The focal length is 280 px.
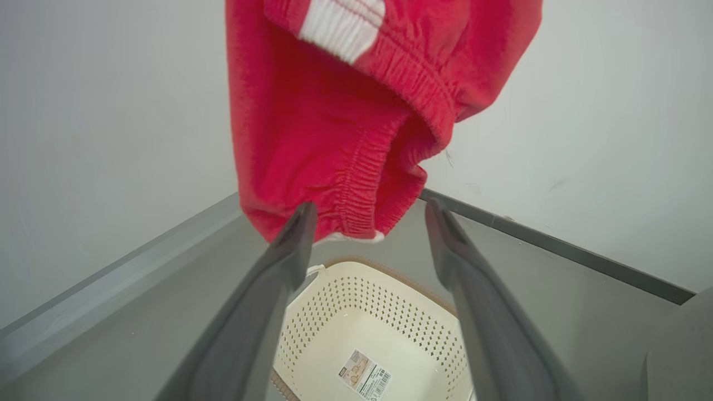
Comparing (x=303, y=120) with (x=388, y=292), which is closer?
(x=303, y=120)

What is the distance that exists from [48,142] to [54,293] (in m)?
0.35

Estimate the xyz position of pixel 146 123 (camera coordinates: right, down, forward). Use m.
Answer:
(-0.473, -0.222, 0.604)

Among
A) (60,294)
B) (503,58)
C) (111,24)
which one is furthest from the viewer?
(60,294)

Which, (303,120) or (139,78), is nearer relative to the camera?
(303,120)

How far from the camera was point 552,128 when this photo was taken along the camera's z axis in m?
0.61

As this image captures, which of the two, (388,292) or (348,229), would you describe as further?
(388,292)

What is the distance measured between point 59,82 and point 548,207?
1.08 m

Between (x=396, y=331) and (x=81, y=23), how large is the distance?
0.84 m

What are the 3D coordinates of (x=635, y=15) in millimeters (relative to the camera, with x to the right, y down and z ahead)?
(476, -354, 434)

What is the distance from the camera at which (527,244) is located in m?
0.80

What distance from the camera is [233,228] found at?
887mm

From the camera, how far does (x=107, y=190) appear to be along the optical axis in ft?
1.94

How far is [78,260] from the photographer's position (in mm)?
601

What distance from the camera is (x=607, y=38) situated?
1.552 feet

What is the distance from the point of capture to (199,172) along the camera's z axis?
29.35 inches

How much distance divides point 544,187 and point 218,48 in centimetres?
88.2

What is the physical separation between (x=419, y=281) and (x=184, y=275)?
2.086 ft

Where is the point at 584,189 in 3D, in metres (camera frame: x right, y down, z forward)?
(0.530, -0.078, 0.627)

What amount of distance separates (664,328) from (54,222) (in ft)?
4.40

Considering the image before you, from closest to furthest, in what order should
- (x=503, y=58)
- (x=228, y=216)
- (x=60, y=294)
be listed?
1. (x=503, y=58)
2. (x=60, y=294)
3. (x=228, y=216)

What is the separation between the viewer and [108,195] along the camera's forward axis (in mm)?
595

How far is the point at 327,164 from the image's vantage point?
0.15 meters
